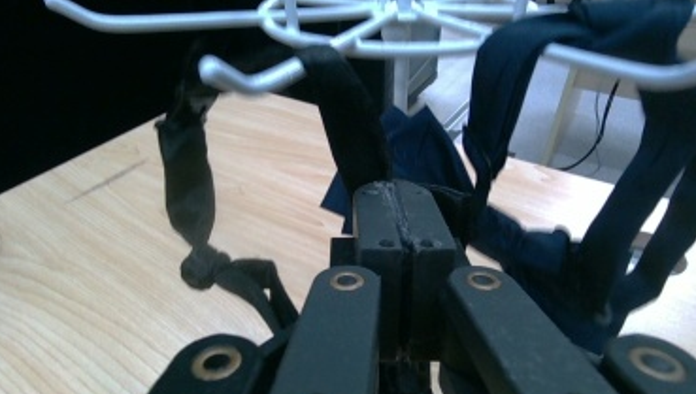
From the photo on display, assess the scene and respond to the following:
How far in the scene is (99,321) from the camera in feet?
0.945

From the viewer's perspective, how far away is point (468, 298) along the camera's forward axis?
6.7 centimetres

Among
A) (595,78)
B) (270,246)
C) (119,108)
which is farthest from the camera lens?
(595,78)

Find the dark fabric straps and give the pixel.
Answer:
(683,147)

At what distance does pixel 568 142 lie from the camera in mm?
1642

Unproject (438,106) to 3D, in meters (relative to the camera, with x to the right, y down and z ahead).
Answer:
(0.430, -0.428, 1.928)

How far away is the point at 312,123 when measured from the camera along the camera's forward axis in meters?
0.505

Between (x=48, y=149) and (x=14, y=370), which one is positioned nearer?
(x=14, y=370)

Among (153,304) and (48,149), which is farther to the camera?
(48,149)

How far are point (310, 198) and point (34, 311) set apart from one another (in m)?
0.224

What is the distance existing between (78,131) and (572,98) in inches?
58.23

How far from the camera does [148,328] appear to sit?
0.925 feet

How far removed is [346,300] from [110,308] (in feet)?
0.960

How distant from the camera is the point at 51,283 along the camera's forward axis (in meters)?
0.316

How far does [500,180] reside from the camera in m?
0.399

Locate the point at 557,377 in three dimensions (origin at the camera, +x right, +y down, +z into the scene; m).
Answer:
(0.026, 0.023, 0.050)

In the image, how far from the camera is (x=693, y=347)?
0.254 metres

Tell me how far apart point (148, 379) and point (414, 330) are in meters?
0.235
